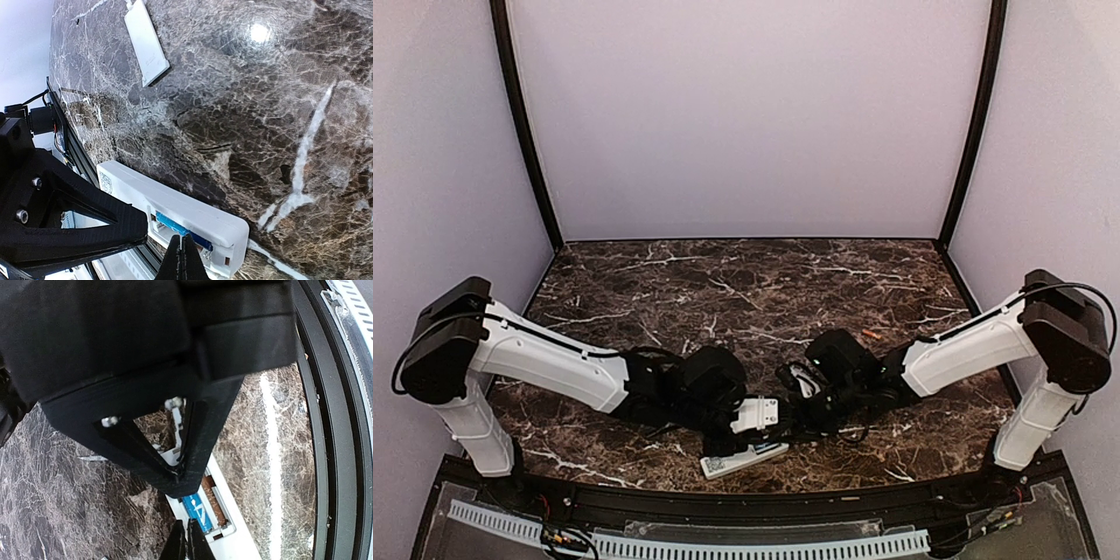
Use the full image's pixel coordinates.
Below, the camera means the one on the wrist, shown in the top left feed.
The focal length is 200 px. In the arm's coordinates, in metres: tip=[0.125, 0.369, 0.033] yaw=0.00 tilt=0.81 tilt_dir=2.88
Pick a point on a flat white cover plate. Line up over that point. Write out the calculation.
Flat white cover plate: at (146, 42)
Spot straight below the gripper: (212, 221)
Error right in the picture: about -0.054 m
Error up in the picture: about 0.106 m
Picture right, in the arm's axes = (cos(yaw), sin(yaw)) = (cos(0.00), sin(0.00)) = (1.000, 0.000)
Picture up, in the arm's axes = (-sin(yaw), cos(yaw)) = (0.000, 1.000)
Move = error right * picture right + error up * picture up = -0.054 * (1.000, 0.000) + 0.106 * (0.000, 1.000) = (-0.054, 0.106) m
New position = tip + move = (0.125, 0.369) + (-0.054, 0.106) = (0.071, 0.475) m
Length of the move = sqrt((-0.054)^2 + 0.106^2) = 0.119 m
Already lined up (within 0.02 m)? 0.119 >= 0.02, so no
